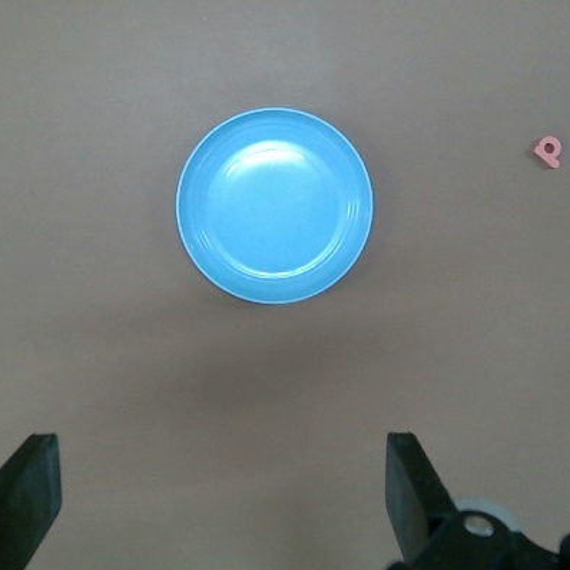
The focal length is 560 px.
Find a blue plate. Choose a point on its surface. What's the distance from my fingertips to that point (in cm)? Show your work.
Where the fingertips would meet: pixel (224, 445), depth ≈ 16.4 cm
Blue plate: pixel (275, 189), depth ≈ 57.3 cm
Ahead = object depth - fingertip depth = 57.3 - 16.4 = 40.9 cm
Right of the fingertips ≈ 2.7 cm
Down from the fingertips ≈ -10.9 cm
Total distance = √(ahead² + right² + down²) = √(40.9² + 2.7² + (-10.9)²) = 42.4 cm
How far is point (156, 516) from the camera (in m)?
0.62
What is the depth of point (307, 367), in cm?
60.5
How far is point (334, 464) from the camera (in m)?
0.62
